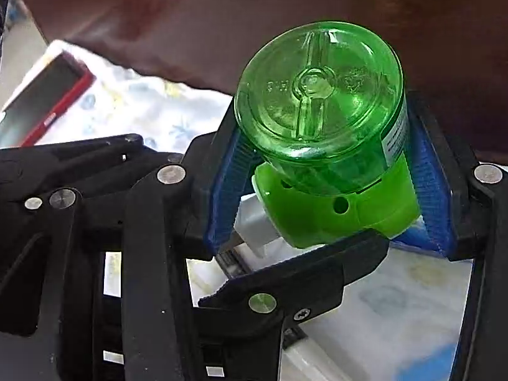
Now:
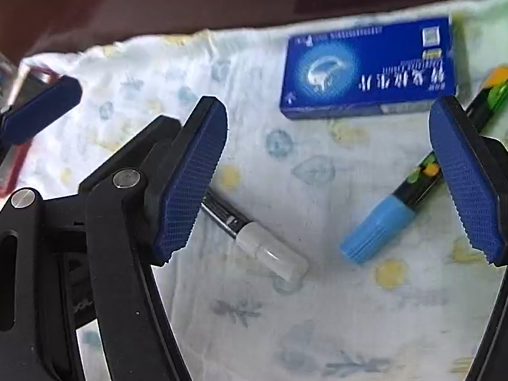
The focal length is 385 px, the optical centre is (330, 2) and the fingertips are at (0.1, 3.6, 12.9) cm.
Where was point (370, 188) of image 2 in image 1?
[437, 329]
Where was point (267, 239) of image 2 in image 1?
[320, 355]
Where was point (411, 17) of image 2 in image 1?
out of view
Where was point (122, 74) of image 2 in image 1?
[175, 116]
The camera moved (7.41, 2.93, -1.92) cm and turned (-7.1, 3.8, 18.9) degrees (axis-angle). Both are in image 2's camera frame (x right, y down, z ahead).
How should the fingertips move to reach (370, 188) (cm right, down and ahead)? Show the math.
Match in image 1: (437, 329)
Lens distortion: too large to triangulate
Depth ≈ 18.5 cm
Right of the camera ≈ 2.1 cm
Down from the camera ≈ 9.8 cm
Offset = (right, down, depth) − fingertips = (2.1, 9.8, 18.5) − (0.1, 3.6, 12.9) = (2.0, 6.2, 5.6) cm
Is that point where the fingertips would close? no
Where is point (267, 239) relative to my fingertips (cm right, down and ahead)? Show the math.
Match in image 1: (320, 355)
Lens distortion: too large to triangulate
Depth ≈ 17.9 cm
Right of the camera ≈ -3.4 cm
Down from the camera ≈ 13.0 cm
Offset = (right, down, depth) − fingertips = (-3.4, 13.0, 17.9) − (0.1, 3.6, 12.9) = (-3.5, 9.4, 5.0) cm
Is that point where the fingertips would close? no
